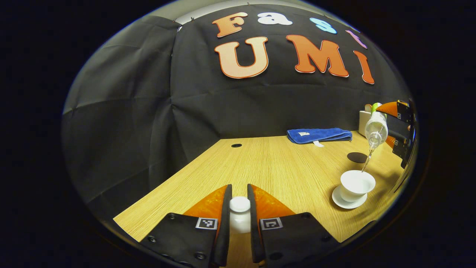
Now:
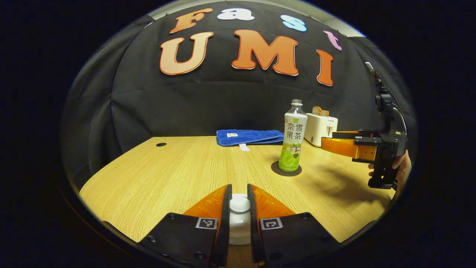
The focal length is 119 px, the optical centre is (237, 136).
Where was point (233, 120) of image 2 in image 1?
[299, 120]
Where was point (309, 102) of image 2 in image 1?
[361, 100]
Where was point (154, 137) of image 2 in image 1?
[223, 139]
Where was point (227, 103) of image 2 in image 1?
[297, 105]
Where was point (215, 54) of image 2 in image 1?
[276, 58]
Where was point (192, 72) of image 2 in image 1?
[259, 76]
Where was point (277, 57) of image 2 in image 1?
[329, 61]
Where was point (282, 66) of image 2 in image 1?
[335, 69]
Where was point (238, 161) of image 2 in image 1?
[322, 156]
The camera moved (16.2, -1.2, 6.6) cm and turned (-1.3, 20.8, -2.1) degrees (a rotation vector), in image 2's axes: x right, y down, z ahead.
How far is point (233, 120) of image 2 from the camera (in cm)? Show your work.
In image 1: (299, 120)
Lens distortion: too large to triangulate
Depth ~ 64.2 cm
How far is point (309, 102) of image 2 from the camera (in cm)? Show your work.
In image 1: (361, 100)
Lens distortion: too large to triangulate
Depth ~ 55.3 cm
